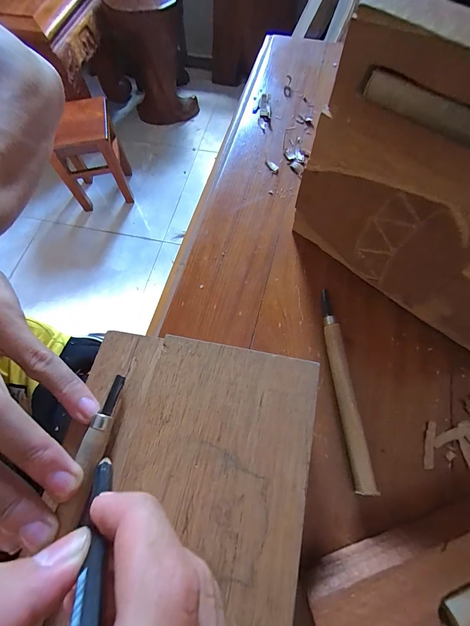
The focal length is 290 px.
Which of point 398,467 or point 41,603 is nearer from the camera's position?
point 41,603

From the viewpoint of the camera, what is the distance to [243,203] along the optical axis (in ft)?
0.815

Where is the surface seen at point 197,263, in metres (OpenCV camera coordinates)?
(-0.030, -0.039, 0.227)

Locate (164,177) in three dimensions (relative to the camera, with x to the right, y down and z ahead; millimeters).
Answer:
(-304, -580, 1229)

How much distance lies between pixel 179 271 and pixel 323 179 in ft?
0.397

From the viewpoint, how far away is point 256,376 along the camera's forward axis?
147mm

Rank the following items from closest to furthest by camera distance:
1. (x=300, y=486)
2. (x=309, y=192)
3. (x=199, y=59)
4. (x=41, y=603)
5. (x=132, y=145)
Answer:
(x=41, y=603) → (x=300, y=486) → (x=309, y=192) → (x=132, y=145) → (x=199, y=59)

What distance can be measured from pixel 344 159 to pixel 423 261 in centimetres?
7.4

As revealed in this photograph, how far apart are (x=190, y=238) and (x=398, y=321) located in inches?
6.69

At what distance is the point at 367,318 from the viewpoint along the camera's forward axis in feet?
0.662

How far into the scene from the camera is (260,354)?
0.152 m

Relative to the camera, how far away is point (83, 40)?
1069 millimetres

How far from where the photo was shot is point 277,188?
252mm

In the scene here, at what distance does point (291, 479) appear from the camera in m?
0.129

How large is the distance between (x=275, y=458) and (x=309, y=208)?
0.523 ft

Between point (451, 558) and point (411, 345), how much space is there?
4.49 inches

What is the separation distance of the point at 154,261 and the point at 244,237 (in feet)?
2.963

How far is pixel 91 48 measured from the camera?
1.085 meters

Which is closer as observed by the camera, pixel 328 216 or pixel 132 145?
pixel 328 216

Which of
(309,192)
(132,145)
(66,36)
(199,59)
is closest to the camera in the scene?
(309,192)

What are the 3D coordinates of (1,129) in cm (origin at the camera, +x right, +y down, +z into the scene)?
(-17.6, -13.8, 21.6)

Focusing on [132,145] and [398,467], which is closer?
[398,467]

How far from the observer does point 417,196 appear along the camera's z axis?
5.55 inches
